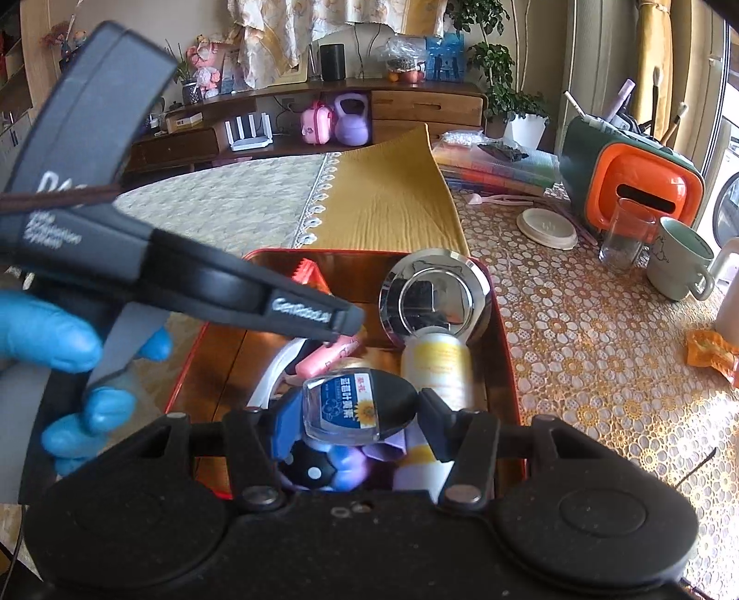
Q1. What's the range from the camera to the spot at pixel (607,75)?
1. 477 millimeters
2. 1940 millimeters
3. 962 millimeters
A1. 3.

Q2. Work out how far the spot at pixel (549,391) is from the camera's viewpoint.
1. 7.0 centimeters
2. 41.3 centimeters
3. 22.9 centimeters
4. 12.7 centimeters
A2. 3.

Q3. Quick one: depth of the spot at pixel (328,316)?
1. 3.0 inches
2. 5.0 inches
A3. 2.

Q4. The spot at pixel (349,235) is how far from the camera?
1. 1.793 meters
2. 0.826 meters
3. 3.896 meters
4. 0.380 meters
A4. 4.

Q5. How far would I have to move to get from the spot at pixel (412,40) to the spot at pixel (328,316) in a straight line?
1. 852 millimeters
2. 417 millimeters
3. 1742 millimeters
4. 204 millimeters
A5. 3.

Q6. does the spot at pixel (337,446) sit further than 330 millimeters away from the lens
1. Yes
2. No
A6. 2.

